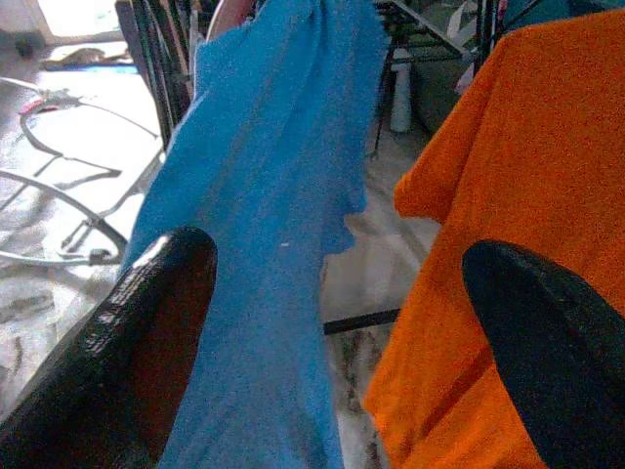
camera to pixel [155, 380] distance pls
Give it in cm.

Its depth is about 7.0 cm.

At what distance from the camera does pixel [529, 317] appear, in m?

Close to 0.077 m.

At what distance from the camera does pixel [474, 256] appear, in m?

0.099 m or so.

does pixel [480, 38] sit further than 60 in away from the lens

No.

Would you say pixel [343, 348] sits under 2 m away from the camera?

Yes.

